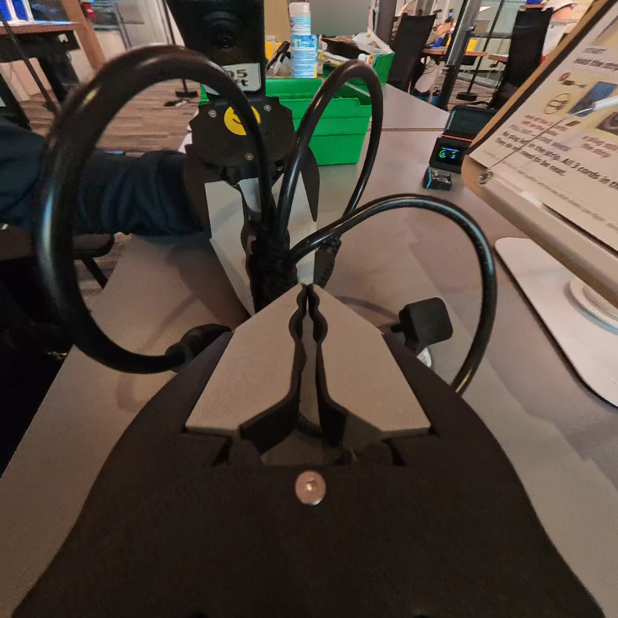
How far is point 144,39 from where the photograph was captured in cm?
425.5

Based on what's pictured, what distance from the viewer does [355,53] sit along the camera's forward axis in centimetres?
87.6

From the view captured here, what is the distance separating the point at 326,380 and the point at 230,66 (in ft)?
0.646

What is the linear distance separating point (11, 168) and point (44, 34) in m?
2.692

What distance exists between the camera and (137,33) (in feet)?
13.800

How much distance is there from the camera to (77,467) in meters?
0.156

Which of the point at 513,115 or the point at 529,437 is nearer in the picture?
the point at 529,437

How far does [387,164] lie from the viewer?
505mm

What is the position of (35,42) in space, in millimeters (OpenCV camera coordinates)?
(-1735, -1688, 1643)

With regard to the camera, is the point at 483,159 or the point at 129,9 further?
the point at 129,9

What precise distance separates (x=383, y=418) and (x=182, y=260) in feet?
0.943

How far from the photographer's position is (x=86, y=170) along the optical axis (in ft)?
0.963

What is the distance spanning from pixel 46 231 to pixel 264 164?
0.110 metres

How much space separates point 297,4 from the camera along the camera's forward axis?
0.720 metres

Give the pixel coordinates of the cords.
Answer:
(271, 260)

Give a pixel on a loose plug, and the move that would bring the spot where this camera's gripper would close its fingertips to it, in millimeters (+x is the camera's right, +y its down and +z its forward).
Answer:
(425, 317), offset (87, 21, 40)

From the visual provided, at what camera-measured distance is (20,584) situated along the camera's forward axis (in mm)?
124

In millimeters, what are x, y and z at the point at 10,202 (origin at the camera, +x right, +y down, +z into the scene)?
(-337, -120, 292)

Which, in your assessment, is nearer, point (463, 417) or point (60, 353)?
point (463, 417)

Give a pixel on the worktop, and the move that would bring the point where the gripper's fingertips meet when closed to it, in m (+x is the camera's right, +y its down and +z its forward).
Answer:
(384,254), offset (0.091, -0.051, 0.157)
